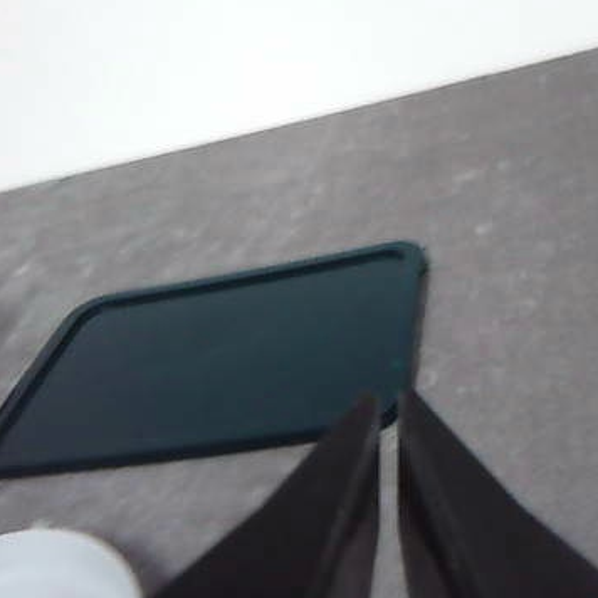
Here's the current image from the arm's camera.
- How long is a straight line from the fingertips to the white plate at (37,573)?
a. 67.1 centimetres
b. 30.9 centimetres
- b
